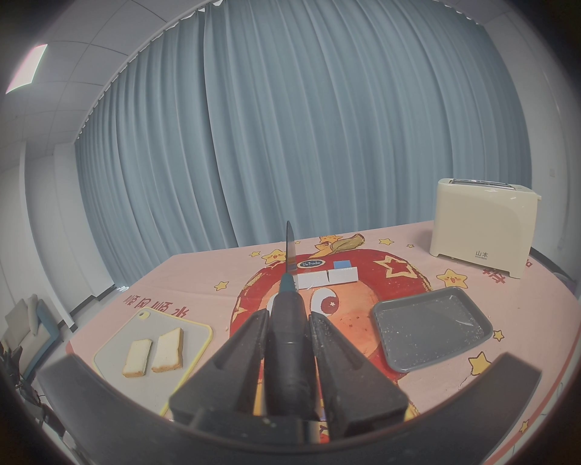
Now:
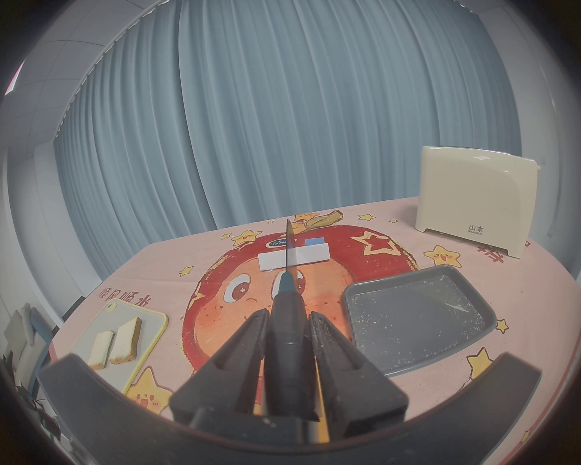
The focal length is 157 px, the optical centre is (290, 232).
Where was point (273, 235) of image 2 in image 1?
[302, 255]
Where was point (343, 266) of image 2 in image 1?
[369, 287]
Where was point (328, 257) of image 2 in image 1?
[356, 279]
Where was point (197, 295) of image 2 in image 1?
[239, 309]
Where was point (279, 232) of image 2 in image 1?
[307, 253]
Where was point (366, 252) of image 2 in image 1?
[388, 275]
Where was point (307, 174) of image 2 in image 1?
[326, 194]
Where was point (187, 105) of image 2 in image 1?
[213, 123]
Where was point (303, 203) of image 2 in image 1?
[322, 223]
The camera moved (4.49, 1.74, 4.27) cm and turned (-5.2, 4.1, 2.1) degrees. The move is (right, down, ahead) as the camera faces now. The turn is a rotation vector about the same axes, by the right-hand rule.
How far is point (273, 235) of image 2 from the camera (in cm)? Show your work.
Match in image 1: (302, 255)
Lens distortion: small
Without the rotation = (302, 255) rotated by (5.2, -4.1, -2.1) degrees = (291, 240)
Shift in x = 291 - 273 = 18 px
Pixels from centre = 291 - 290 = 1 px
Depth = (focal length * move right - pixels from centre * move ahead) / shift = (157 * 4.49 - 1 * 4.27) / 18 = (704.93 - 4.27) / 18 = 700.66 / 18 = 38.9 cm
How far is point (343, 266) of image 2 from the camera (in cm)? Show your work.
Match in image 1: (369, 287)
Lens distortion: too large to triangulate
Depth by eye: about 22.6 cm
